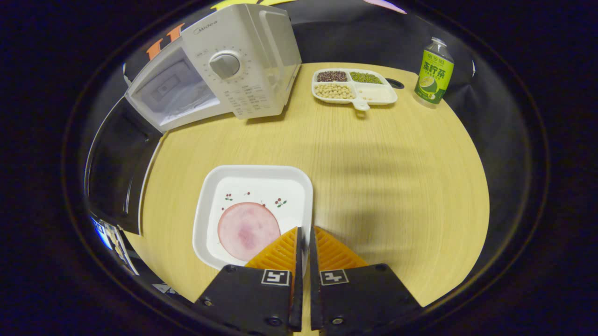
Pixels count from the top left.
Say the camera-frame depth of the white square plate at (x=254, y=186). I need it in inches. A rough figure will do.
About 7 in
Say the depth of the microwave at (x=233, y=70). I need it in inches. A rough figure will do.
About 5 in
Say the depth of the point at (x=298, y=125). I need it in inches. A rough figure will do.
About 8 in
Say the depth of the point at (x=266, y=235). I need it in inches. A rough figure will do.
About 6 in
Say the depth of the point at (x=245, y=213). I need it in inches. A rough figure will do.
About 6 in
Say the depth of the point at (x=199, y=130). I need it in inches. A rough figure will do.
About 11 in
